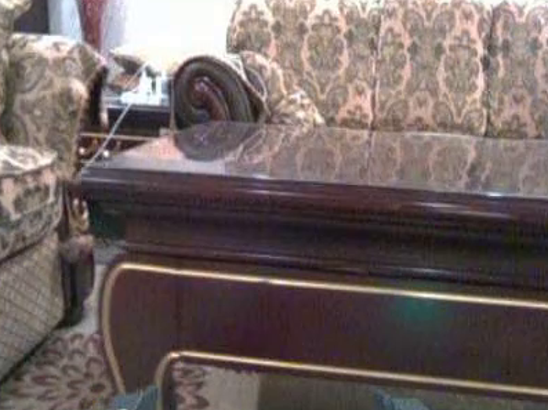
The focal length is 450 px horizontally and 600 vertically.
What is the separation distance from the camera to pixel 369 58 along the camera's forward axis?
2.353 meters

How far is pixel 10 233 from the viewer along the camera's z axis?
0.979m

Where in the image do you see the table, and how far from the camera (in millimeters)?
[389, 198], 555 millimeters

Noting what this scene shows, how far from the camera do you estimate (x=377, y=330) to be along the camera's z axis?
0.615m

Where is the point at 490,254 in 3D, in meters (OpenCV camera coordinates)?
(0.265, 0.047, 0.569)

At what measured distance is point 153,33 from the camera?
2730mm

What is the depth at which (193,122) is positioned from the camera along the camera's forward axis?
183.3cm

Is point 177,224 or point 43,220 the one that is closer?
point 177,224

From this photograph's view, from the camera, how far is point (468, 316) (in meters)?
0.604

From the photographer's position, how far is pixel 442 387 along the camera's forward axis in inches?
24.34

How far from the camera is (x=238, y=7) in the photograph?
237.9 centimetres

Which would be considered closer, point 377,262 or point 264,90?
point 377,262

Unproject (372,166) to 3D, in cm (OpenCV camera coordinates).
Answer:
(14.4, -4.2, 69.1)

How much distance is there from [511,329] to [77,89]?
1196 mm

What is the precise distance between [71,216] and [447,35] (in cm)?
188.6

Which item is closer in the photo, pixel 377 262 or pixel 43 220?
pixel 377 262

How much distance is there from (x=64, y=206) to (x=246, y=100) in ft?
2.688

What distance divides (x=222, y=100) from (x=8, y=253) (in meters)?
0.989
